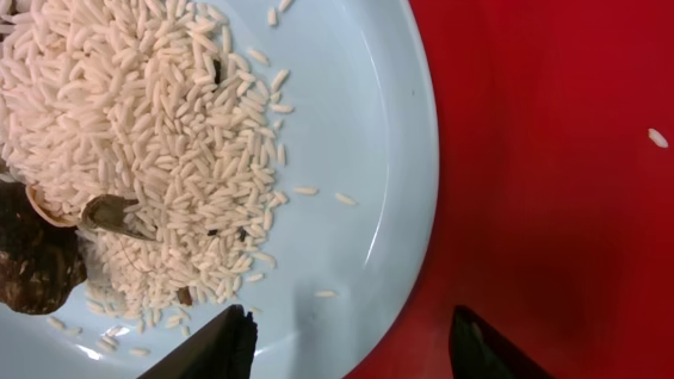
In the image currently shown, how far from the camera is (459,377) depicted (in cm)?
8.6

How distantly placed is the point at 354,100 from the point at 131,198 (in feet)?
0.220

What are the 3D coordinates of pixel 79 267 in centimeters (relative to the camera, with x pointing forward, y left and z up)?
(12.2, 8.0, -2.4)

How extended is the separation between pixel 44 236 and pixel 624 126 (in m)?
0.160

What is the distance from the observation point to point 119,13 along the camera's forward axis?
9.8 cm

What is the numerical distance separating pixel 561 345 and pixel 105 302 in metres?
0.155

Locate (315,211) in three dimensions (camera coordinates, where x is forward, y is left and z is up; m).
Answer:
(0.114, 0.006, -0.006)

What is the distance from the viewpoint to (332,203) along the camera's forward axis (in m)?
0.113

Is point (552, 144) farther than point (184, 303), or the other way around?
point (184, 303)

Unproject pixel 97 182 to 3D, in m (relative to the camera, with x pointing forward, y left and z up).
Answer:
(0.106, 0.065, 0.002)

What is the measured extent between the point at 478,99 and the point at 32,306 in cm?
13.2

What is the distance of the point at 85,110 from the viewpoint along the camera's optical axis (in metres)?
0.102

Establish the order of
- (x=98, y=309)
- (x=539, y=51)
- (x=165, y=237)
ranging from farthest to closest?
(x=98, y=309), (x=165, y=237), (x=539, y=51)

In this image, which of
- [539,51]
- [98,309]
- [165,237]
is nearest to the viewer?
[539,51]

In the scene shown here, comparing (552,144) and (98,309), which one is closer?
(552,144)

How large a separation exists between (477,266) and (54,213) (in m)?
0.125

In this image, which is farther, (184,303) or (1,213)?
(184,303)

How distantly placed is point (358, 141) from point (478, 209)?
1.60 inches

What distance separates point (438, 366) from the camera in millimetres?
134

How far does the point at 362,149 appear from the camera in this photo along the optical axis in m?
0.105

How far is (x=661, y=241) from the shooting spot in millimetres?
107

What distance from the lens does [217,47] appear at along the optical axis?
0.100 metres

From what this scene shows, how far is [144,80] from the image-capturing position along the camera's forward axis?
0.101 meters
